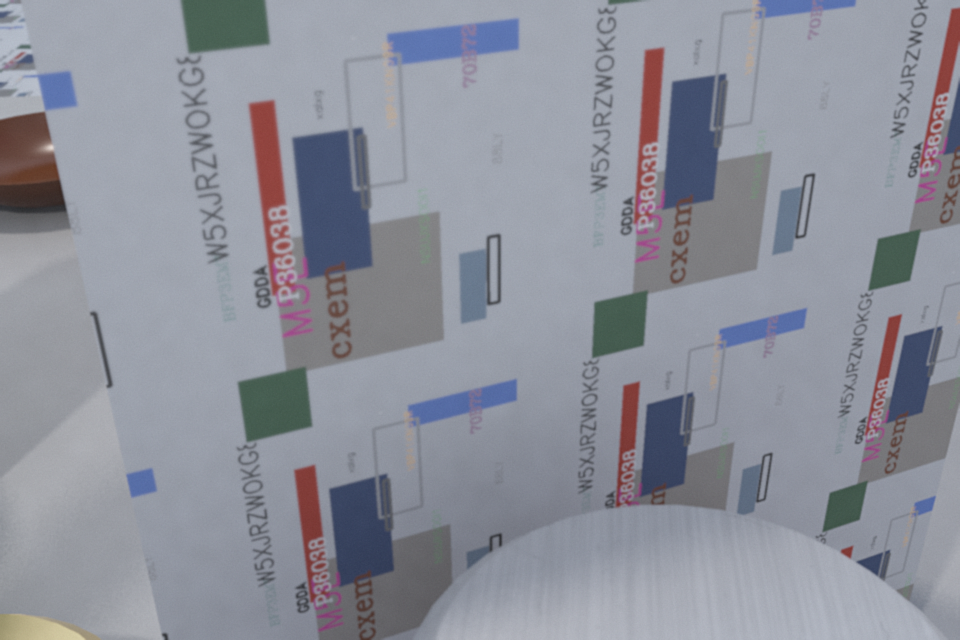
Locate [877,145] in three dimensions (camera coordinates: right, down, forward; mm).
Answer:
(70, -31, 186)

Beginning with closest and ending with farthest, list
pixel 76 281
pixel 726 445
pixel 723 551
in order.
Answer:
pixel 723 551 → pixel 726 445 → pixel 76 281

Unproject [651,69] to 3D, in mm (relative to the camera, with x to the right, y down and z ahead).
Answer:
(26, -38, 161)

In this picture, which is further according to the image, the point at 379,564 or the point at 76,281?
the point at 76,281

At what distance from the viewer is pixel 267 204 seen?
0.15 metres

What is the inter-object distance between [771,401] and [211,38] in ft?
0.42

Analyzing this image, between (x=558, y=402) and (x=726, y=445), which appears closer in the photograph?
(x=558, y=402)

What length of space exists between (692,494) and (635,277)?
5.4cm

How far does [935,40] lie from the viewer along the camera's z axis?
18.1 cm

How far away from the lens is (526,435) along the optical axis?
184 mm

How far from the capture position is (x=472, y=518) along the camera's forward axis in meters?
0.19

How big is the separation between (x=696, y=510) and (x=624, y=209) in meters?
0.05

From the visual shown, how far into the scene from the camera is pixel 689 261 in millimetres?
181

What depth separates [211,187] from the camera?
0.14m

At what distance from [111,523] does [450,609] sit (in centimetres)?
21.6

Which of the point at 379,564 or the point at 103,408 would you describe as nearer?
the point at 379,564

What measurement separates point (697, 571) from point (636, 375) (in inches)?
1.93

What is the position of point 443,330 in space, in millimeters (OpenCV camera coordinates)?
(-6, 2, 167)

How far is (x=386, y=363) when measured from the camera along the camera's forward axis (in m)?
0.17

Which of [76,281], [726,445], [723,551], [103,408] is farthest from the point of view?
[76,281]

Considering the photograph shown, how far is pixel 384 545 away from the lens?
0.18m

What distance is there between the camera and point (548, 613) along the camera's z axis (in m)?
0.14

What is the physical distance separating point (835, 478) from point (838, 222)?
0.06 m
